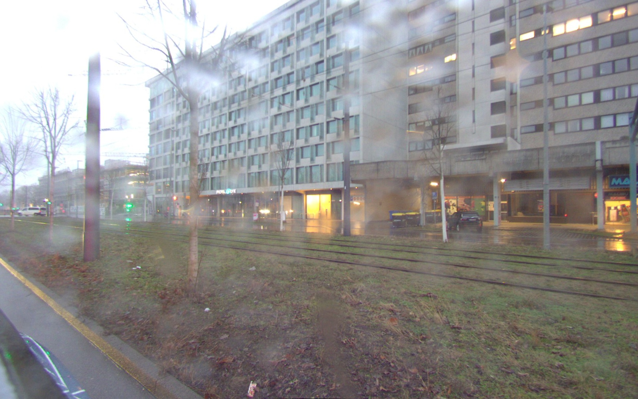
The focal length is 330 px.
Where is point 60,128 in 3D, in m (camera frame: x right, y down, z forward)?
(-9.27, -2.50, 12.15)

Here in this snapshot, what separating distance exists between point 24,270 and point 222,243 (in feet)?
21.0

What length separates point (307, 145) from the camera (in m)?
46.9

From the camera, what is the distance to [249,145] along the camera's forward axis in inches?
2226

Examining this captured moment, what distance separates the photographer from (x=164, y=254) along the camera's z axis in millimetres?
10298

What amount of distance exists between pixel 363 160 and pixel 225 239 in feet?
92.9

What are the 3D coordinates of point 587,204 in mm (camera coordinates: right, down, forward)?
(25653, 587, 31125)

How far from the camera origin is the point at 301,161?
47.7 metres

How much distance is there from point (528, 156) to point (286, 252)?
26.8 metres

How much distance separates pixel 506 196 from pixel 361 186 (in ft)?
54.7

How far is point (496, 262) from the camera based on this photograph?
851cm

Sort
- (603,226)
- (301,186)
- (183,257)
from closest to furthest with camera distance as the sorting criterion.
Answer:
(183,257)
(603,226)
(301,186)

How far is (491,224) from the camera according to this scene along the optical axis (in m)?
33.5

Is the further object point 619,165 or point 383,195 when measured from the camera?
point 383,195

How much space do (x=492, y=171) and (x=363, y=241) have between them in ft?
71.4

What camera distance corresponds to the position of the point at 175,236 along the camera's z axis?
16.7m

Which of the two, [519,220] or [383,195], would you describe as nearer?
[519,220]

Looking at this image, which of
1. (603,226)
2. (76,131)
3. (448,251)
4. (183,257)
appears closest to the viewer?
(183,257)

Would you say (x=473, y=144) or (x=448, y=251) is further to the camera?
(x=473, y=144)

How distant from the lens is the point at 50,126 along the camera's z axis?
37.8 feet

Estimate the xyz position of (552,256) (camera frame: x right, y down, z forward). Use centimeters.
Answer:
(692, 163, 965)

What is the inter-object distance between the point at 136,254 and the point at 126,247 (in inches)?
85.0

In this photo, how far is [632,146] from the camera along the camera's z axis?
24012 mm
